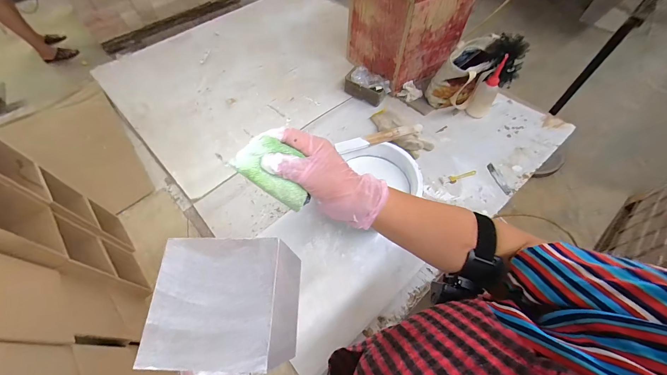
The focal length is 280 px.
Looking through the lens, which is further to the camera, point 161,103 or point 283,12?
point 283,12

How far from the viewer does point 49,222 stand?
1.379 feet

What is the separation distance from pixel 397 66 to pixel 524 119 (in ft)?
1.334

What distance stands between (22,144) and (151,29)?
1923mm

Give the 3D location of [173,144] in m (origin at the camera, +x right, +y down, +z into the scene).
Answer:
(-0.454, -0.121, 0.801)

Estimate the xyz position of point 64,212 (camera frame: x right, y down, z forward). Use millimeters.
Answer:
(-450, 42, 474)

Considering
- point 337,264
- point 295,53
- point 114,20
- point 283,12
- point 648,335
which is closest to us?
point 648,335

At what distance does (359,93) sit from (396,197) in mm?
622

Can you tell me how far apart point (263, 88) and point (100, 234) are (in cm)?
59.0

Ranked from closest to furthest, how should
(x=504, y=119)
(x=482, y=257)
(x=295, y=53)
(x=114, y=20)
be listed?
(x=482, y=257)
(x=504, y=119)
(x=295, y=53)
(x=114, y=20)

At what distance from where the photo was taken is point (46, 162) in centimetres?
74.8

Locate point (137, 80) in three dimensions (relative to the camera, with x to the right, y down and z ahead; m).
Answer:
(-0.654, -0.358, 0.945)

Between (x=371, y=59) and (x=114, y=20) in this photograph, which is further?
(x=114, y=20)

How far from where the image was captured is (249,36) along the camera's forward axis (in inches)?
42.46

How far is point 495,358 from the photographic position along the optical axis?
200 millimetres

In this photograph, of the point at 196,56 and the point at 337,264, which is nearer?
the point at 337,264

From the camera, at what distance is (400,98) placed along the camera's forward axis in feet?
2.895

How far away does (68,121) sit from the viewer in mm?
844

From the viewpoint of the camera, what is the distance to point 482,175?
72.5 cm

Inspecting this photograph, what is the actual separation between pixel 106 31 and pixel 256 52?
6.230 ft

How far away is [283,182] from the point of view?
0.959 ft

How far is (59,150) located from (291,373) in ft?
2.796

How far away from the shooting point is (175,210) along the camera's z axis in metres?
0.694
